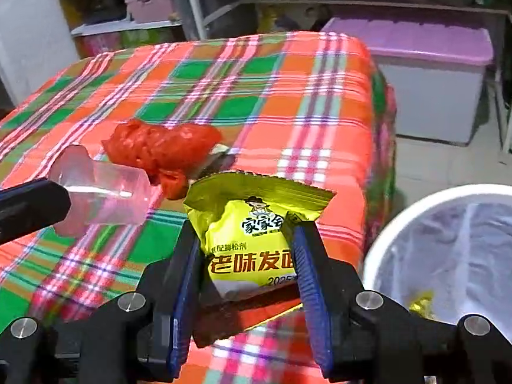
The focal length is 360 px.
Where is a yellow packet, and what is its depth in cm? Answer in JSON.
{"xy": [243, 215], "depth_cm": 11.1}
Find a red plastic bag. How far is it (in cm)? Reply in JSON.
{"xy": [167, 154], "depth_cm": 29.9}
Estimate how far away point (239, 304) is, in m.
0.113
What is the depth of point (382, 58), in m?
0.958
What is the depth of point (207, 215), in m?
0.112
